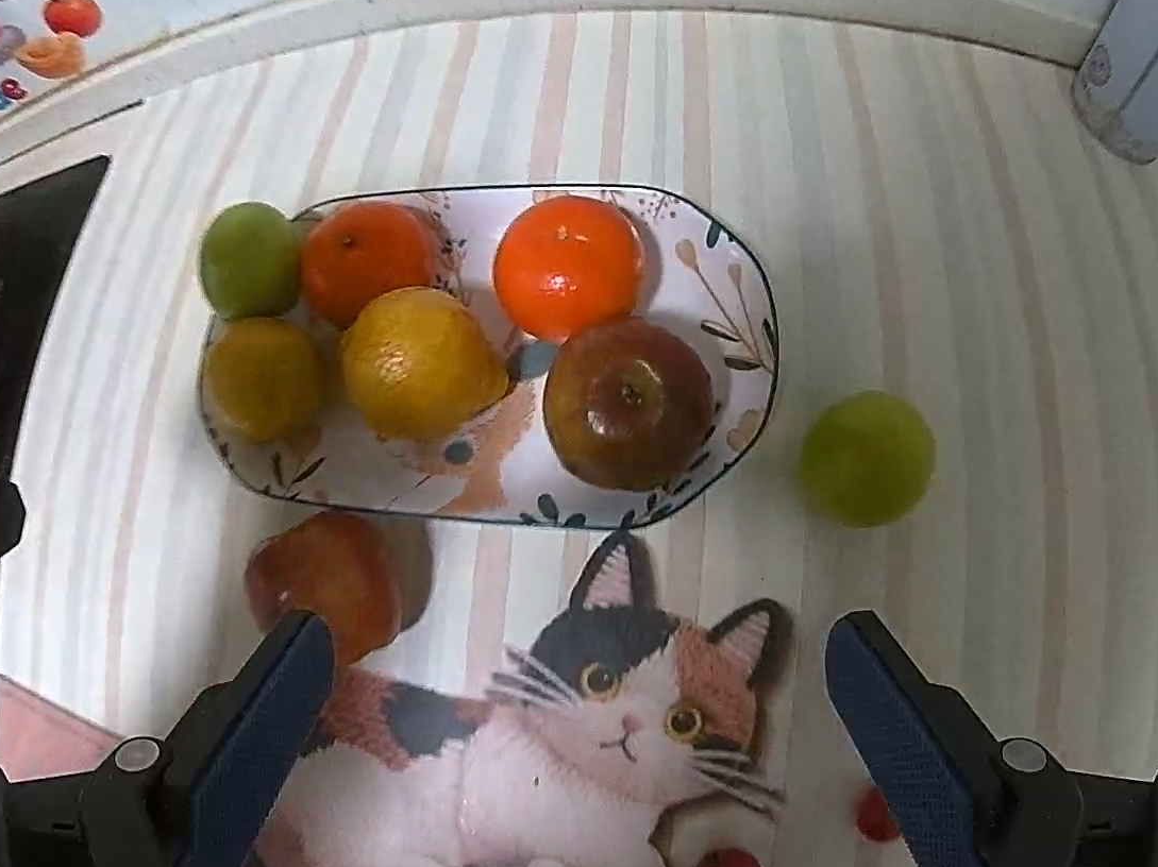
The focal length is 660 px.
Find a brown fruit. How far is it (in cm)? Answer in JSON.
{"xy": [625, 407], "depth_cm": 22.6}
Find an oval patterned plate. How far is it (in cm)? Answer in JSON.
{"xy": [708, 291], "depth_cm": 28.7}
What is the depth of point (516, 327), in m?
0.303
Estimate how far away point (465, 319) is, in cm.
25.5
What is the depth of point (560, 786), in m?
0.255
